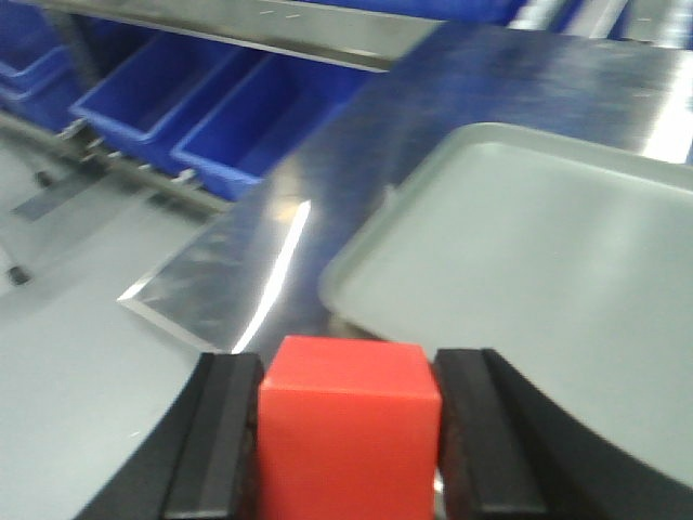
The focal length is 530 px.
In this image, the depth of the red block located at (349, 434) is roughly 9.6 centimetres.
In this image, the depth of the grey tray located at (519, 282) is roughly 36.2 centimetres.
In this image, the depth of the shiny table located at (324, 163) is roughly 49.6 centimetres.
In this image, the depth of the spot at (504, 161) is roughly 45.4 centimetres.
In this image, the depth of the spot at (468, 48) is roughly 61.4 centimetres.
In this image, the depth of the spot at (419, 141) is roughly 49.6 centimetres.
